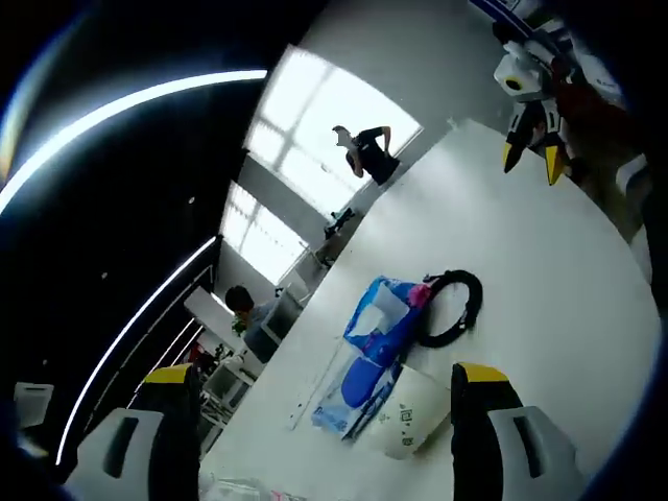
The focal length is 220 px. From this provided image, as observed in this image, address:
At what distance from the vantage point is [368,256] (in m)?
0.881

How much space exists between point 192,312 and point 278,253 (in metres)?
3.185

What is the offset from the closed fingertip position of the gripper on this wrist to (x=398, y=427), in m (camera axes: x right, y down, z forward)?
(0.084, 0.145, 0.080)

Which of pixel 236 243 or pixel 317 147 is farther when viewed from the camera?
pixel 236 243

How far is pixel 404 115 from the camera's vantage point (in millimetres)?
1643

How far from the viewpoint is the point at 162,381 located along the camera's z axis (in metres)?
0.067

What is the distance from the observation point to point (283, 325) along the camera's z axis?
165.9 cm

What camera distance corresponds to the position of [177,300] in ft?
15.242

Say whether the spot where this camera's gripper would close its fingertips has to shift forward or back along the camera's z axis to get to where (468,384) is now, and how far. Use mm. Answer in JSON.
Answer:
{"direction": "back", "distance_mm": 55}

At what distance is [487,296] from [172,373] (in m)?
0.325

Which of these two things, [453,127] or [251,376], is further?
[251,376]

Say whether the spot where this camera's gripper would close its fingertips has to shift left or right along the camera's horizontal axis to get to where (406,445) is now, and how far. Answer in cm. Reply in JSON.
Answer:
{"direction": "right", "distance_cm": 8.7}

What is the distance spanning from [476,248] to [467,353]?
0.195 m

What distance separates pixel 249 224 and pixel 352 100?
295.3cm

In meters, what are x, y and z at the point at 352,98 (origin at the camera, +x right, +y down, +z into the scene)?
(0.218, -1.661, 1.736)

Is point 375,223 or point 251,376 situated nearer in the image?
point 375,223

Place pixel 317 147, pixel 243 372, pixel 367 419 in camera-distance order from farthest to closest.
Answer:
1. pixel 243 372
2. pixel 317 147
3. pixel 367 419

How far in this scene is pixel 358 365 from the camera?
13.53 inches

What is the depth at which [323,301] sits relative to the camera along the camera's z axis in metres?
0.977

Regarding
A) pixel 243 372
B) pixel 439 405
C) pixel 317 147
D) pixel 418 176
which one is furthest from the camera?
pixel 243 372

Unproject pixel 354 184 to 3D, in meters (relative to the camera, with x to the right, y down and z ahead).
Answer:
(0.280, -0.947, 2.453)

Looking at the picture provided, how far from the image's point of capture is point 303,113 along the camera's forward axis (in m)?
2.062

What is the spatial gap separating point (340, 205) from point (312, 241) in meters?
0.884

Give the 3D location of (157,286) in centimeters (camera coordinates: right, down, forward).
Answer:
(-330.8, 40.4, 325.2)

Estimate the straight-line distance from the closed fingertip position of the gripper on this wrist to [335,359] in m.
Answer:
0.391

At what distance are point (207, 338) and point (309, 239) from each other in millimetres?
4073

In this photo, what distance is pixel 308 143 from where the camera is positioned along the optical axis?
91.66 inches
